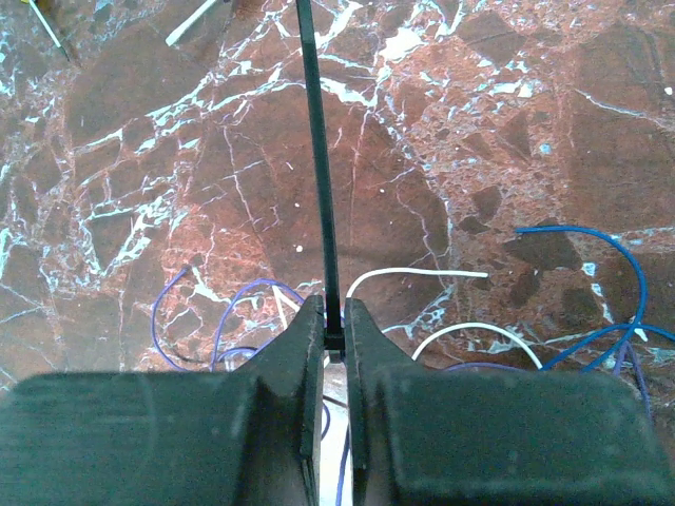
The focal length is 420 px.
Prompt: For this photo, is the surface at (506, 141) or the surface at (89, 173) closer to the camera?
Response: surface at (506, 141)

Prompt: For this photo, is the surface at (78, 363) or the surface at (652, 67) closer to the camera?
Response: surface at (652, 67)

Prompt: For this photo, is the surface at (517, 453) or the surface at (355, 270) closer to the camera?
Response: surface at (517, 453)

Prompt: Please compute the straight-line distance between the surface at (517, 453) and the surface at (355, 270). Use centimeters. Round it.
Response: 18

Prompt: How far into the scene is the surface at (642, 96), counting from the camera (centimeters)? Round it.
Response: 18

